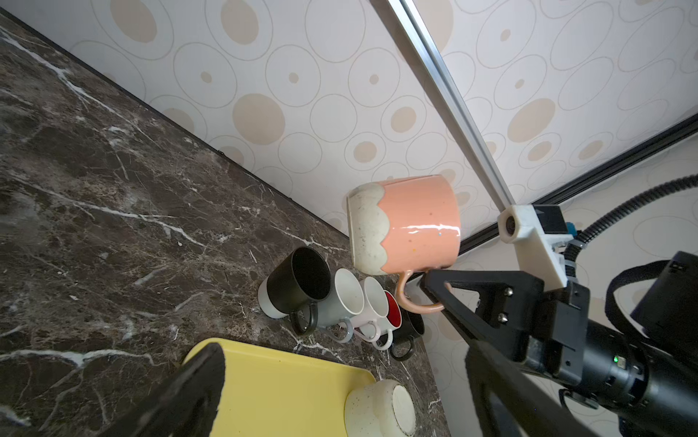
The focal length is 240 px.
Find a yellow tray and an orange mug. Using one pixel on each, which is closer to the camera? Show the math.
Yellow tray: pixel (284, 393), depth ≈ 36.3 cm
Orange mug: pixel (403, 216), depth ≈ 20.5 cm
Compare the depths: 20.5 < 36.3
Closer: orange mug
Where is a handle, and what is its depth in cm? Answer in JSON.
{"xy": [401, 299], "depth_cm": 22.1}
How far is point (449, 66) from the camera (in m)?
0.485
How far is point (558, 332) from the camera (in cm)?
16.7
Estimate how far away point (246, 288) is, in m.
0.407
